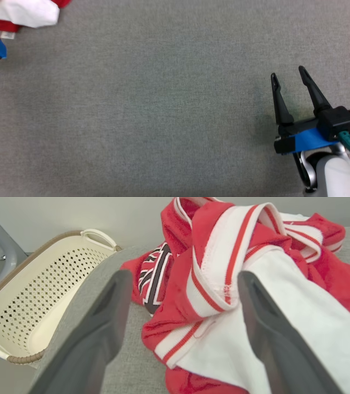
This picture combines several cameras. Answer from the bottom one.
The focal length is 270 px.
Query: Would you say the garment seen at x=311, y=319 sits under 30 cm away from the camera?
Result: Yep.
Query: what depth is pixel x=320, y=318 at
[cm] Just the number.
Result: 15.3
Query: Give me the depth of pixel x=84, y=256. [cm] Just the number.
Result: 71.8
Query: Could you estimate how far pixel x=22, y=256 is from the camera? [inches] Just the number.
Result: 31.8
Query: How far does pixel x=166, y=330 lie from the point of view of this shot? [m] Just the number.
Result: 0.182
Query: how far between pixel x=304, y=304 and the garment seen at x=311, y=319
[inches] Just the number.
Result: 0.4
